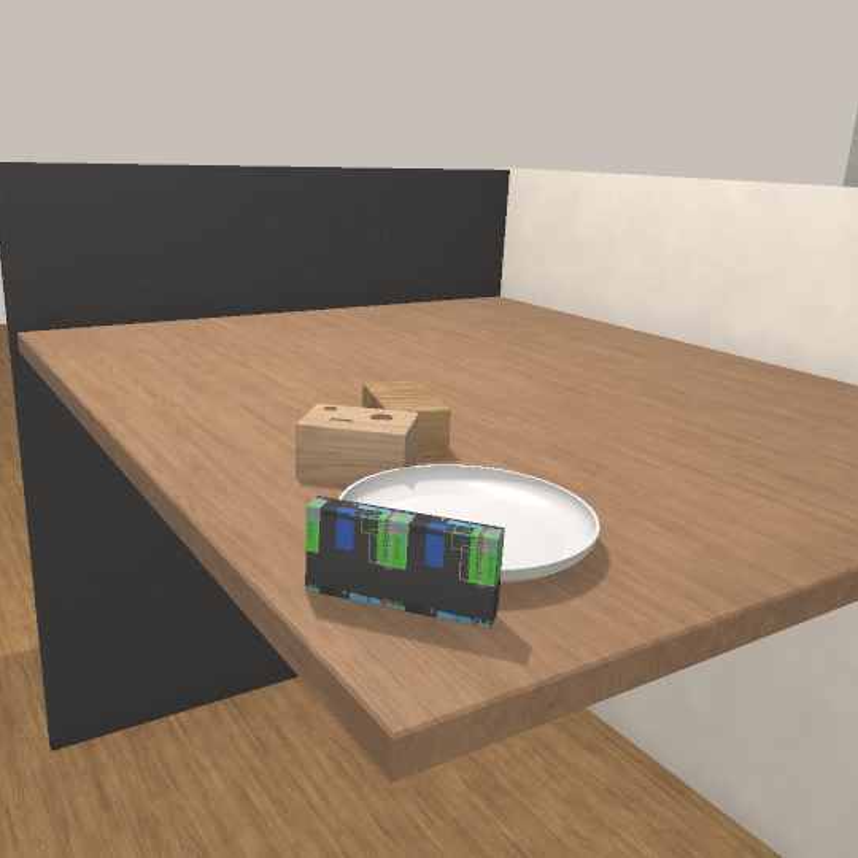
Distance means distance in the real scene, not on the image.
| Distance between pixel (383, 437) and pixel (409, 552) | 20.7 cm |
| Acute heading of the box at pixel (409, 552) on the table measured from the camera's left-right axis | 16° |
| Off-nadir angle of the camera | 72° |
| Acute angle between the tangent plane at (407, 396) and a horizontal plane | 0° |
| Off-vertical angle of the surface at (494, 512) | 90° |
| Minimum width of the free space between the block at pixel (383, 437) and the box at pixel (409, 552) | 17.2 cm |
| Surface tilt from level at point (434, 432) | 90° |
